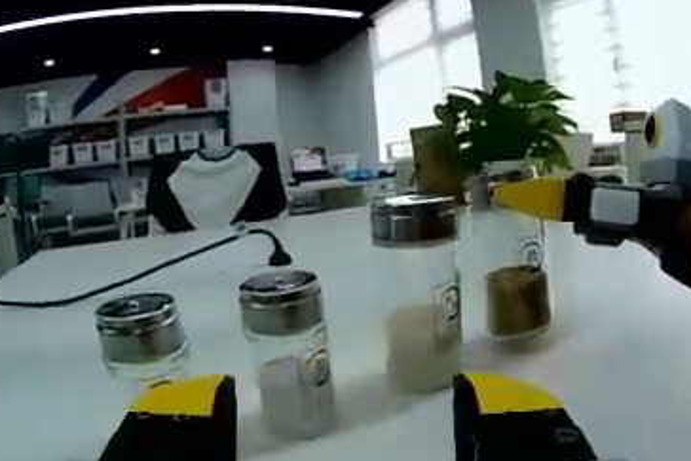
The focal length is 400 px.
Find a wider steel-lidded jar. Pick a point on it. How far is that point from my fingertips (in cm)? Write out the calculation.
Where the fingertips would meet: at (341, 356), depth ≈ 12.4 cm
Wider steel-lidded jar: at (409, 224), depth ≈ 22.5 cm
Forward = object depth − fingertip depth = 22.5 − 12.4 = 10.1 cm
Right of the fingertips ≈ 3.7 cm
Down from the fingertips ≈ -3.8 cm
Straight-line distance = √(forward² + right² + down²) = √(10.1² + 3.7² + (-3.8)²) = 11.4 cm
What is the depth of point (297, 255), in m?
0.689
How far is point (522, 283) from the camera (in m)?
0.255
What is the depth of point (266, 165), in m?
1.286
